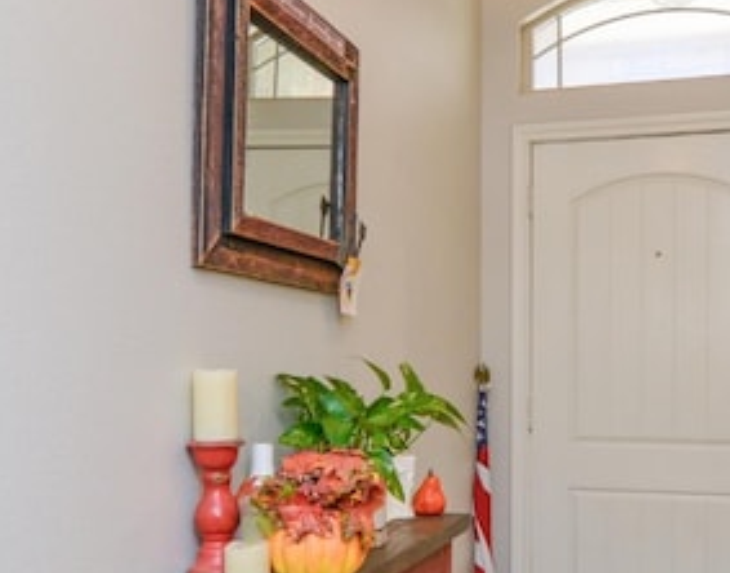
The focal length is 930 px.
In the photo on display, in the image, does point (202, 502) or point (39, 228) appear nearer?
point (39, 228)

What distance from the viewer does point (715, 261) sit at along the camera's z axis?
337 centimetres

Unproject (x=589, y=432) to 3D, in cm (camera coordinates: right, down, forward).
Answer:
(87, 56, 347)

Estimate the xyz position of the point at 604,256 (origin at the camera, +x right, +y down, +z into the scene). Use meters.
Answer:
(0.92, -0.11, 3.52)

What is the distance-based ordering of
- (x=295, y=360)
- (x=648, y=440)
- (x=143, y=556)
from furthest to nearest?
(x=648, y=440) → (x=295, y=360) → (x=143, y=556)

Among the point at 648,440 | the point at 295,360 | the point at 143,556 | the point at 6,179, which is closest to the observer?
the point at 6,179

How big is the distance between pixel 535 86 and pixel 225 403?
8.14 ft

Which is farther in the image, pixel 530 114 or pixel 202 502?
pixel 530 114

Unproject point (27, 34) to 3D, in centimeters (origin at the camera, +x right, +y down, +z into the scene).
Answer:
(-44, -33, 133)

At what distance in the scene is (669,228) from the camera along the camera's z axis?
344cm

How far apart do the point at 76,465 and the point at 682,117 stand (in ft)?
9.07

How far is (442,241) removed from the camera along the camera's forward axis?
316 centimetres

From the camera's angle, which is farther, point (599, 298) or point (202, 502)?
point (599, 298)

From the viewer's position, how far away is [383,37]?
8.78ft

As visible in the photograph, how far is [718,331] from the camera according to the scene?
11.0 ft

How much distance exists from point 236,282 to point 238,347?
0.13 meters

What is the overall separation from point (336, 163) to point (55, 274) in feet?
3.31

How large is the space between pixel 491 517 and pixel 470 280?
92 cm

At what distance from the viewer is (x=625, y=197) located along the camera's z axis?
11.5 ft

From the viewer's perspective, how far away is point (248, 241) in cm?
183

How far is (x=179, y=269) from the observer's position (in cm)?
165

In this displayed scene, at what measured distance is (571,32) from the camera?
3694 mm

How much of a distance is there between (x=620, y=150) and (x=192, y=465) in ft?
7.95
